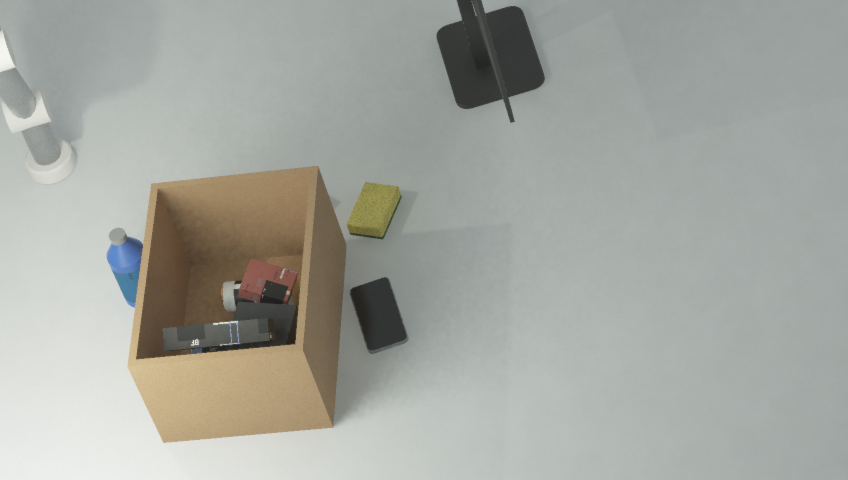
Say the depth of the phone at pixel column 378, row 315. [metres]
=> Relative to the camera, the phone at pixel column 378, row 315 sits at a depth of 5.10 metres.
Let me know the depth of point column 278, row 381. [metres]
=> The z-distance from the camera to point column 278, row 381 is 4.88 metres.
How far from the camera would you say the sponge at pixel column 374, row 210 is (metres)?
=> From the lens, the sponge at pixel column 374, row 210 is about 5.23 metres away.
Checking: how far is the sponge at pixel column 374, row 210 from the monitor at pixel column 476, row 61 (metres)?
=> Measured point to point, the sponge at pixel column 374, row 210 and the monitor at pixel column 476, row 61 are 0.38 metres apart.
